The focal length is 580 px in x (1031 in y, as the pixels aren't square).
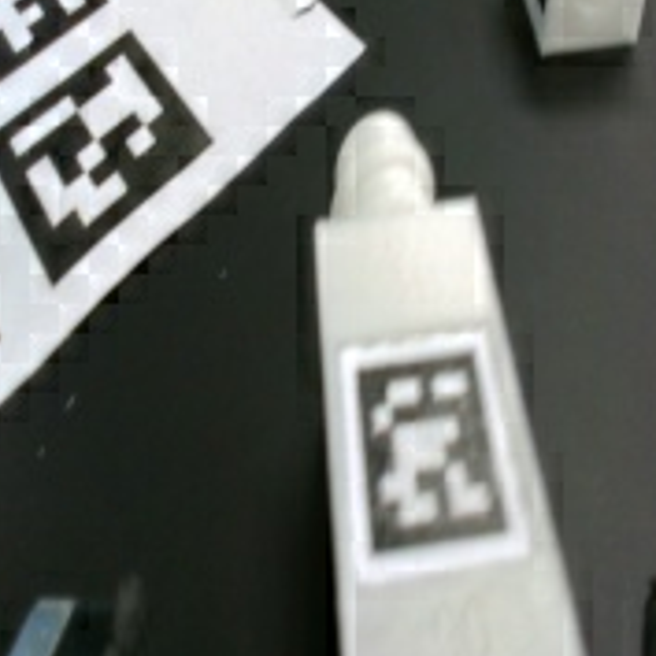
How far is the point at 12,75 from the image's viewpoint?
189 mm

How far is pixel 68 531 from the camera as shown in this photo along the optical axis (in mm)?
121

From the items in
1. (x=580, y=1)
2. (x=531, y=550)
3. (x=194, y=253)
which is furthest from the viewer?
(x=580, y=1)

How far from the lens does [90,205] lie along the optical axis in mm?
162

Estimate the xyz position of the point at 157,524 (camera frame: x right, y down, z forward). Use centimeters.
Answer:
(-3.4, 2.2, 12.0)

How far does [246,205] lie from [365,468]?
0.083 m

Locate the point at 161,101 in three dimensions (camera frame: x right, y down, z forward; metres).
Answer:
(-0.050, -0.038, 0.179)

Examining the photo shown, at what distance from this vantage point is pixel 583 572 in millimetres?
109

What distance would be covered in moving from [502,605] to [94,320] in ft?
0.350

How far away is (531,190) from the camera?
0.505ft

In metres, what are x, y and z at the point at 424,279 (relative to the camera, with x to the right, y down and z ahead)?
(0.017, -0.005, 0.101)

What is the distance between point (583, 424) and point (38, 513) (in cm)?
11.4

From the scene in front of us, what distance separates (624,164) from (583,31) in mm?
33

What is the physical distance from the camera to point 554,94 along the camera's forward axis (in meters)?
0.170

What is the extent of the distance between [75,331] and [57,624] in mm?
74

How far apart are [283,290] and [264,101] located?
4.7 cm

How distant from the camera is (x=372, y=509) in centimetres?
8.3

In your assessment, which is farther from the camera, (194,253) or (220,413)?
(194,253)

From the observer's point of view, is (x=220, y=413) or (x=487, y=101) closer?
(x=220, y=413)

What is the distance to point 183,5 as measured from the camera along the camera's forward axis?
0.201m

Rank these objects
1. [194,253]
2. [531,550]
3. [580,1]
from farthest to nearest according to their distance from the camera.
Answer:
[580,1], [194,253], [531,550]

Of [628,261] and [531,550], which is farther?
[628,261]

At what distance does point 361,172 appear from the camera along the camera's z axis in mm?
123
